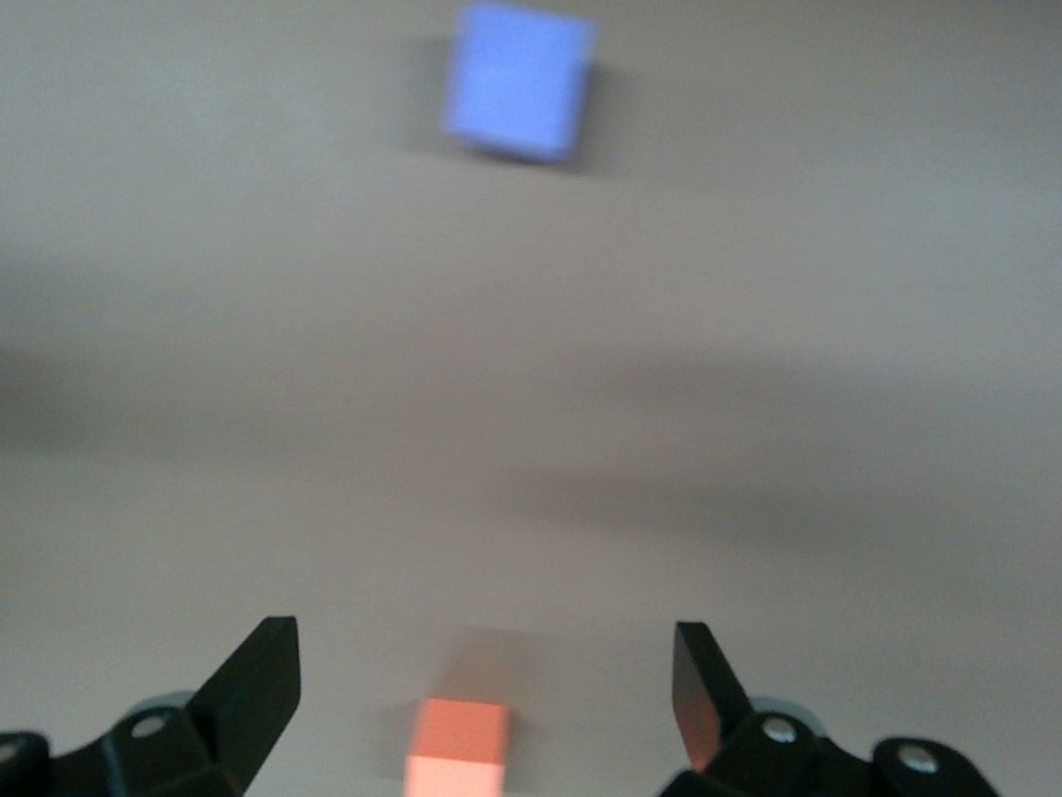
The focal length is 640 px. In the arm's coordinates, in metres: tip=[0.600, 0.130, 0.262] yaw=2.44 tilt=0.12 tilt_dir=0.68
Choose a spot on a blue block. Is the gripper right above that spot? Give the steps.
Blue block: at (521, 58)
Going straight down, the gripper lands at: (523, 398)
Gap right in the image ≈ 0.005 m
Gap up in the image ≈ 0.188 m
Image right, in the arm's axes = (cos(yaw), sin(yaw)) = (cos(2.44), sin(2.44)) = (-0.764, 0.645)
Image up, in the arm's axes = (-sin(yaw), cos(yaw)) = (-0.645, -0.764)
Move = gap right * image right + gap up * image up = 0.005 * (-0.764, 0.645) + 0.188 * (-0.645, -0.764) = (-0.125, -0.140) m
New position = tip + move = (0.600, 0.130) + (-0.125, -0.140) = (0.475, -0.010) m
Length of the move = sqrt((-0.125)^2 + (-0.140)^2) = 0.188 m
Lined up (within 0.02 m)? 0.188 >= 0.02, so no
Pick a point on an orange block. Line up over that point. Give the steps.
Orange block: at (455, 759)
Going straight down, the gripper lands at: (523, 398)
Gap right in the image ≈ -0.049 m
Gap up in the image ≈ -0.241 m
Image right, in the arm's axes = (cos(yaw), sin(yaw)) = (cos(2.44), sin(2.44)) = (-0.764, 0.645)
Image up, in the arm's axes = (-sin(yaw), cos(yaw)) = (-0.645, -0.764)
Move = gap right * image right + gap up * image up = -0.049 * (-0.764, 0.645) + (-0.241) * (-0.645, -0.764) = (0.193, 0.153) m
New position = tip + move = (0.600, 0.130) + (0.193, 0.153) = (0.793, 0.283) m
Length of the move = sqrt(0.193^2 + 0.153^2) = 0.246 m
Already lined up (within 0.02 m)? 0.246 >= 0.02, so no
